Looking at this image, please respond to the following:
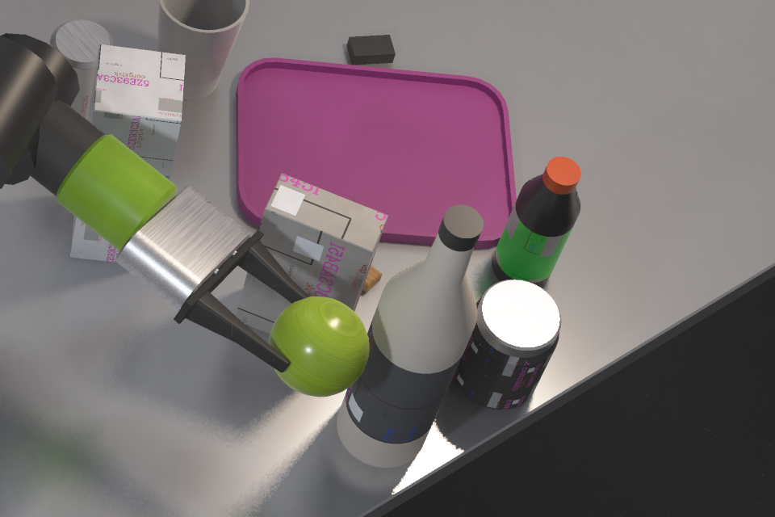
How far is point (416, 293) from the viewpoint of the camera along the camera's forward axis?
67.43 inches

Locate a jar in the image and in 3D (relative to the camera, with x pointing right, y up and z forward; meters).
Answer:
(508, 345), at (0.099, -0.071, 1.856)

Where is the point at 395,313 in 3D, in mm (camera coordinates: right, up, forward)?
(6, -41, 1730)

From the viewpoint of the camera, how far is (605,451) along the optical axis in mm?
2754

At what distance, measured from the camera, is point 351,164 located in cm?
204.8

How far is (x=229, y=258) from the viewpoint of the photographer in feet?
5.679

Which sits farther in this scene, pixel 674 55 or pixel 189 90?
pixel 674 55

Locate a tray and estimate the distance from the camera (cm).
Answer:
(377, 142), 206.9 cm

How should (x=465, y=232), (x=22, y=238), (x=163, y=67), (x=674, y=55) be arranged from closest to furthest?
(x=465, y=232) → (x=163, y=67) → (x=22, y=238) → (x=674, y=55)

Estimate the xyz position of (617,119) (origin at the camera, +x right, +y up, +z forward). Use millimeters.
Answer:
(217, 131, 2147)

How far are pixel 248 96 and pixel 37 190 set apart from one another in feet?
0.726

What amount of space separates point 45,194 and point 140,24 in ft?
0.706

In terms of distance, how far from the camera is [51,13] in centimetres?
208.0

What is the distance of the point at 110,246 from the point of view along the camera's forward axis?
6.303 feet

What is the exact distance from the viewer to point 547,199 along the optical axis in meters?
1.919

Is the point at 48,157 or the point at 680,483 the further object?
the point at 680,483

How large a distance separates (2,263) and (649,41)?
2.243 feet

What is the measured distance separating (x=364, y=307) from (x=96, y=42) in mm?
322

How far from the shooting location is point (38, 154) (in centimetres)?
170.2
